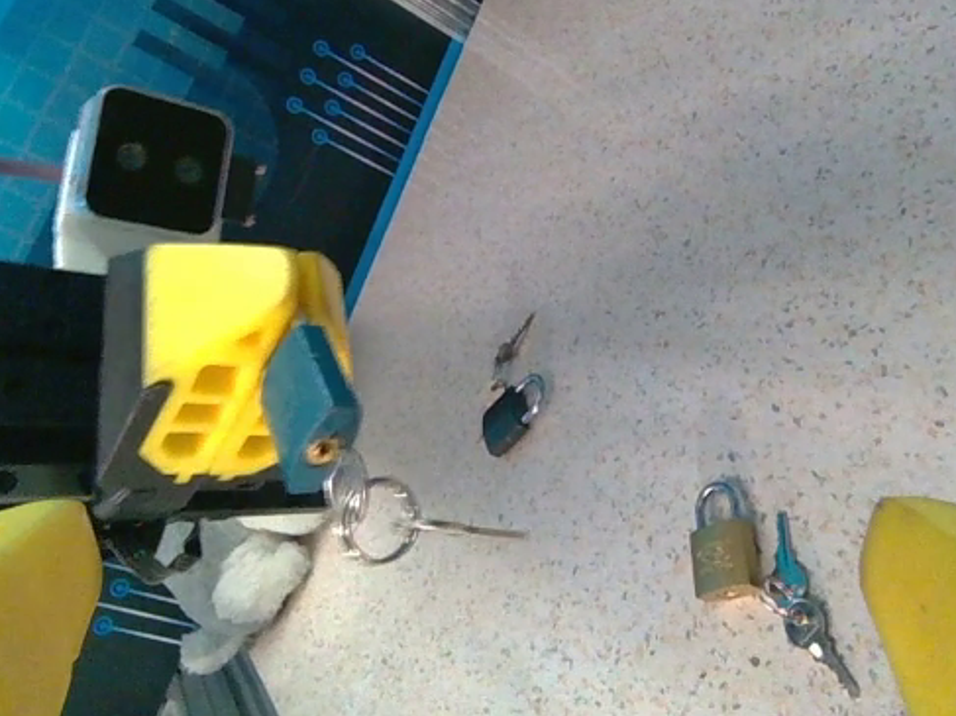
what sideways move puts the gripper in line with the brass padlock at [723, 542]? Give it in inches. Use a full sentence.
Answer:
The side-to-side move that centers the gripper on the brass padlock at [723, 542] is 3.6in to the right.
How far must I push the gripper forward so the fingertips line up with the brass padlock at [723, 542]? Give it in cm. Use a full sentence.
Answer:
The remaining forward travel before the fingers are even with the brass padlock at [723, 542] is 13.7cm.
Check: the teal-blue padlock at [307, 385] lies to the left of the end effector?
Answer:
yes
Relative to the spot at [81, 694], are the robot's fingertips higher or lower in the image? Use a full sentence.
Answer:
The robot's fingertips are higher in the image.
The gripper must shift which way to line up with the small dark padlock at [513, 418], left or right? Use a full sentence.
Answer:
Measured against the claw, the small dark padlock at [513, 418] lies right.
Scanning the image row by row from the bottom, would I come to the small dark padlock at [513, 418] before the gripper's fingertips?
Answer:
No.
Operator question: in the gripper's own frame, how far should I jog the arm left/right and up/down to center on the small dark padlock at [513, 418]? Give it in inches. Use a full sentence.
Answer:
The alignment correction needed for the small dark padlock at [513, 418] in gripper coordinates is 0.9in to the right and 7.9in down.
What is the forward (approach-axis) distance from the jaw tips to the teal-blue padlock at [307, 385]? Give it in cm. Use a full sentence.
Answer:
Along the tool axis, the teal-blue padlock at [307, 385] sits beyond the tool tip by 5.9cm.
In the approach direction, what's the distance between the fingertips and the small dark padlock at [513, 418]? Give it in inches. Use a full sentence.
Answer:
The axial distance from the jaws to the small dark padlock at [513, 418] is 10.9in.
